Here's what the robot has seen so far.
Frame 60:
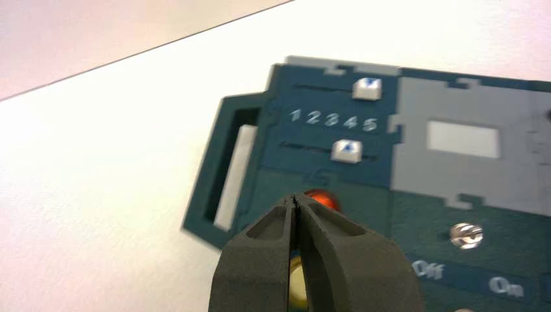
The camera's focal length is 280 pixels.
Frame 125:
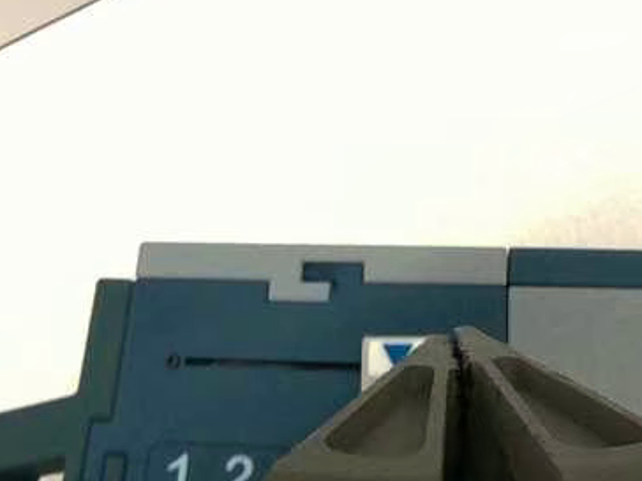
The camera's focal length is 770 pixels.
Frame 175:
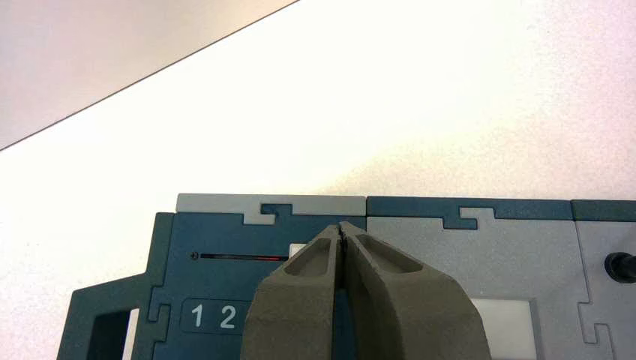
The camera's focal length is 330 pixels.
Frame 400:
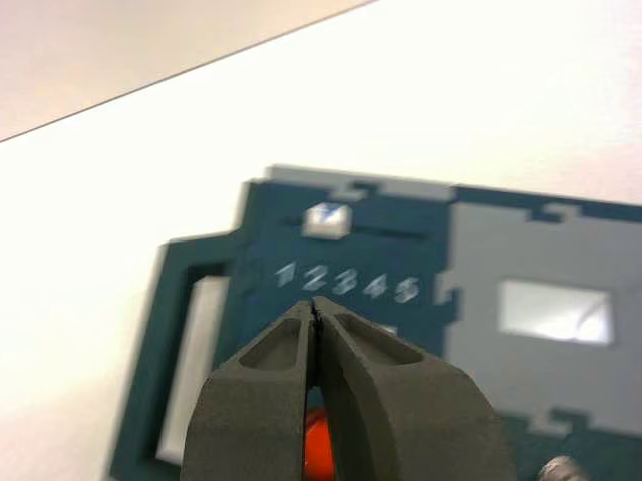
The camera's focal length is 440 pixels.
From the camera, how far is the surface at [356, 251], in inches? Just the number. 8.8
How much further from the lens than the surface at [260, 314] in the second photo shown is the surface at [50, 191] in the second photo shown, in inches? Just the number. 5.2
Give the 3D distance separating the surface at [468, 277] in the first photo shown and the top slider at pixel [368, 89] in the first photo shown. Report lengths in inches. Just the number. 5.8
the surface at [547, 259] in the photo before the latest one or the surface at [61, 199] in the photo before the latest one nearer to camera surface at [547, 259] in the photo before the latest one
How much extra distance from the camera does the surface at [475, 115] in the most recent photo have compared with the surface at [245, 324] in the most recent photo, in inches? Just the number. 5.8
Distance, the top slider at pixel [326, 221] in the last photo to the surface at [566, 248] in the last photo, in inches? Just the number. 4.7
